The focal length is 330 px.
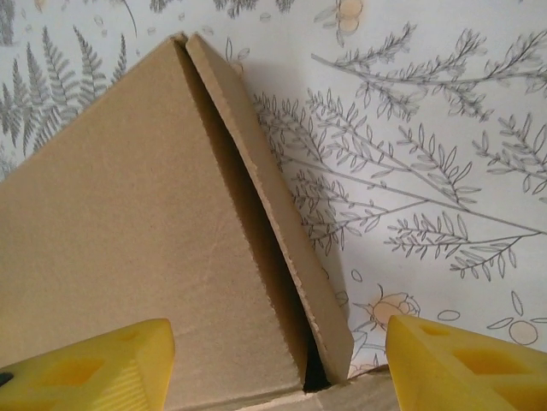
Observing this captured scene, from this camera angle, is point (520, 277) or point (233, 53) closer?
point (520, 277)

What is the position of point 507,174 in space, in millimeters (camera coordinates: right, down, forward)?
(88, -12, 126)

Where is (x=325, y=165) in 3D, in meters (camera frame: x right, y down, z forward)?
(0.023, -0.018, 0.153)

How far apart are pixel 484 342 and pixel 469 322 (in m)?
0.071

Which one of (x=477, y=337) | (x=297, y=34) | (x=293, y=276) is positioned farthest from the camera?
(x=297, y=34)

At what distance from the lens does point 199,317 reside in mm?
134

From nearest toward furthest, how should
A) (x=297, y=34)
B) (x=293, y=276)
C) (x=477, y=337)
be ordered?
1. (x=477, y=337)
2. (x=293, y=276)
3. (x=297, y=34)

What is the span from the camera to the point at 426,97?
13.5 cm

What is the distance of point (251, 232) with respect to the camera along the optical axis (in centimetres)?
12.7

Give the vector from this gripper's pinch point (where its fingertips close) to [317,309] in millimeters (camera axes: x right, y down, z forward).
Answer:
(14, 3, 30)

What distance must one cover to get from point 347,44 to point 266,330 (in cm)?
12.4

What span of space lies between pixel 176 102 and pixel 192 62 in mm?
18

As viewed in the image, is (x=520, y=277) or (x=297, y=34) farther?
(x=297, y=34)

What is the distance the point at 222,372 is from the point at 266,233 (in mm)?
58

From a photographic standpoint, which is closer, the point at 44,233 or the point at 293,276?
the point at 293,276

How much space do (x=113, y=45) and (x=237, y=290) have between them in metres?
0.170

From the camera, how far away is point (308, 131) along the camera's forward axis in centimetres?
15.5

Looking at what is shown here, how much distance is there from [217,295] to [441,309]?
9.2cm

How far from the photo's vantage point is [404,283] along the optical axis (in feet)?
0.467

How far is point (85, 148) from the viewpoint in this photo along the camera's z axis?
0.499ft

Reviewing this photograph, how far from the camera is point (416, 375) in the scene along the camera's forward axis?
75mm

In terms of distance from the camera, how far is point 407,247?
0.141m

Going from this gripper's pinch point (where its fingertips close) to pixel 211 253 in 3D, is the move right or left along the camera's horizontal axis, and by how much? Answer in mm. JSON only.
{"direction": "left", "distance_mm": 26}

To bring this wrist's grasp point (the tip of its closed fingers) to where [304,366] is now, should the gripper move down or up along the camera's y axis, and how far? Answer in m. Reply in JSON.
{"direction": "down", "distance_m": 0.024}

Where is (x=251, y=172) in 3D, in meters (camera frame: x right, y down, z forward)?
(-0.009, -0.012, 0.126)

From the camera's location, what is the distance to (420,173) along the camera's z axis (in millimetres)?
138

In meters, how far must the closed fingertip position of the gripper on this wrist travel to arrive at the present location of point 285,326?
0.029
